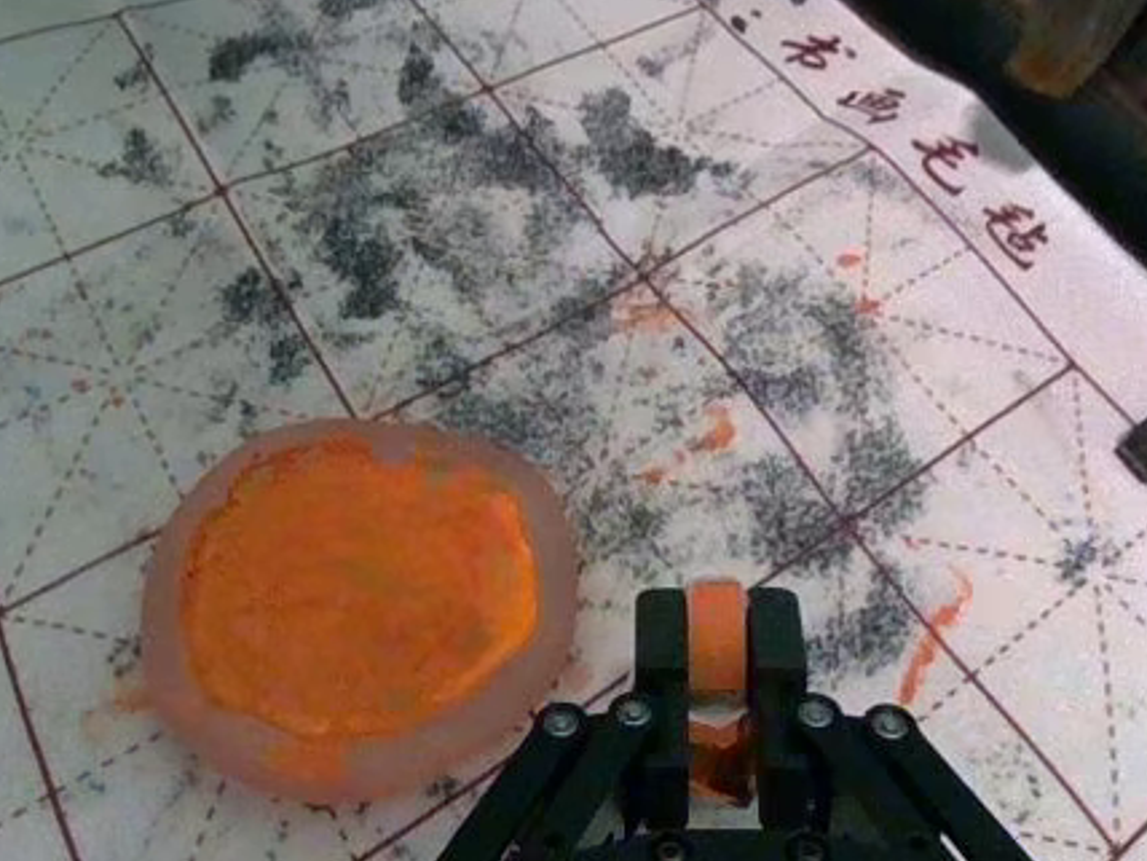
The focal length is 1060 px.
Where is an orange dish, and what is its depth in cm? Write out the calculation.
Position in the image: (360, 602)
Edges: (146, 611), (574, 611)
Size in pixels = 574 - 146 = 428 px
Real size ≈ 10.1 cm
Distance from the camera = focal length · real size / size in pixels = 1060 · 10.1 / 428 = 25.0 cm
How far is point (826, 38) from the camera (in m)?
0.414
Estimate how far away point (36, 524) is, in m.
0.273
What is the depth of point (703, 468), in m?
0.297
